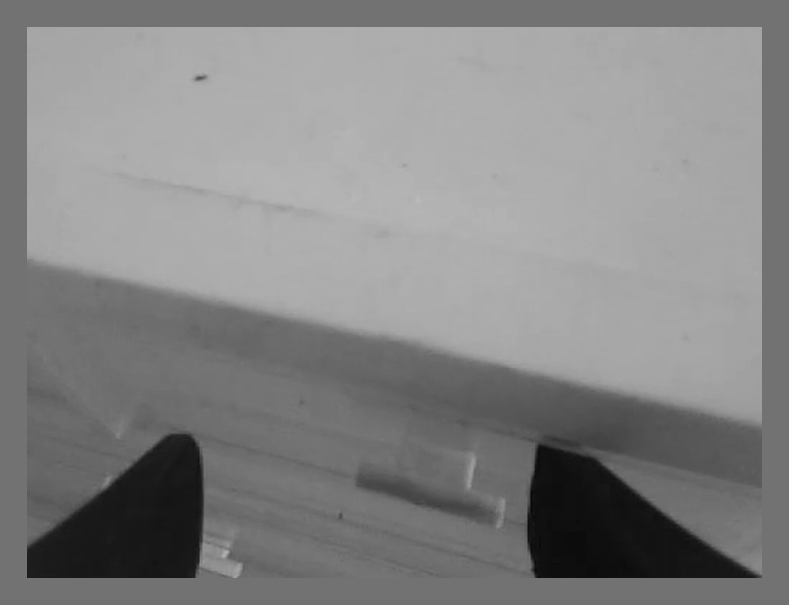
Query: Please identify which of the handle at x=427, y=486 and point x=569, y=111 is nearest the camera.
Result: Point x=569, y=111.
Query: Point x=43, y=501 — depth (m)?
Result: 0.320 metres.
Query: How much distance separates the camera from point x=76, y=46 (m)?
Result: 0.140 metres.
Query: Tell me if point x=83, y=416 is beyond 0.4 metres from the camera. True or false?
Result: False.
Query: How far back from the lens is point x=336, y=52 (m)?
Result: 0.135 metres.
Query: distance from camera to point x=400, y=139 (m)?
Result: 0.119 metres.
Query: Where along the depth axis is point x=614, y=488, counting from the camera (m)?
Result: 0.099 metres.
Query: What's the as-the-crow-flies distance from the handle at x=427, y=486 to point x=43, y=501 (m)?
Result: 0.249 metres.
